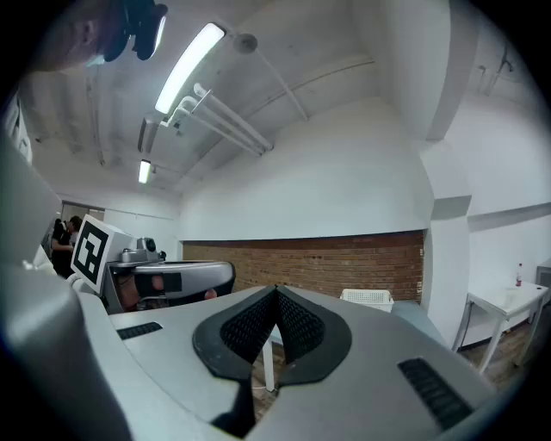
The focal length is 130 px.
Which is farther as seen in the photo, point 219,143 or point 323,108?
point 219,143

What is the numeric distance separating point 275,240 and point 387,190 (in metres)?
1.378

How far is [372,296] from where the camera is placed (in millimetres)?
782

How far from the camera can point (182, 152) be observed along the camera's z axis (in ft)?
6.669

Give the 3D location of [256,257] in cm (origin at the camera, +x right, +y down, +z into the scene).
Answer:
(-30.0, 52.1, 183.6)

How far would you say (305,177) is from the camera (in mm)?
1446

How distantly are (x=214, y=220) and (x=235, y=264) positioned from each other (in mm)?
936

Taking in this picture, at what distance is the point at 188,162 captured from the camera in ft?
7.673

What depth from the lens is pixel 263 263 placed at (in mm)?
1755

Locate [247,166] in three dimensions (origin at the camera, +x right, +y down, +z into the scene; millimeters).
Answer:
(-486, -913, 2035)

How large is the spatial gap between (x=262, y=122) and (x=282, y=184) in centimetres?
105.3

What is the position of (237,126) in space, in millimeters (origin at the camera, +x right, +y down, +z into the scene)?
(-560, -1351, 1553)

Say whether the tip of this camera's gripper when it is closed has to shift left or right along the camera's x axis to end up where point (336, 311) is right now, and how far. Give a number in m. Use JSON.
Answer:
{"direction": "right", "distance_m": 0.043}

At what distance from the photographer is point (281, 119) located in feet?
5.274

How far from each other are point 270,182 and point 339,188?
897mm

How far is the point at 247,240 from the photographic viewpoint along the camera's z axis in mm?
1979

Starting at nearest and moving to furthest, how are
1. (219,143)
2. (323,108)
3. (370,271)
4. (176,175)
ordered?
(370,271)
(323,108)
(219,143)
(176,175)

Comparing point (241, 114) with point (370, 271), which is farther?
point (241, 114)

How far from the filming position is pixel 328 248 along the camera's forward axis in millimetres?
1329

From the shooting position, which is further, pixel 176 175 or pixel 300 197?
pixel 176 175

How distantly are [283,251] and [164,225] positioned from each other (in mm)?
3677

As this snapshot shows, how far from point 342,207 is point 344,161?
1.657ft

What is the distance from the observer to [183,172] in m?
2.623

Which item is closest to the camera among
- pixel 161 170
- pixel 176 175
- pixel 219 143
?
pixel 219 143

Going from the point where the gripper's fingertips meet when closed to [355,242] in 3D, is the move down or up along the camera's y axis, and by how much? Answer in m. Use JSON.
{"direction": "down", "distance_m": 0.160}

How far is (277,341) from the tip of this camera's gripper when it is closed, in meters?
0.877

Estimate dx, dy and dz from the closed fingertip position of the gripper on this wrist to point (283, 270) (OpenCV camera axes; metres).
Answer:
(0.095, 0.561, 1.465)
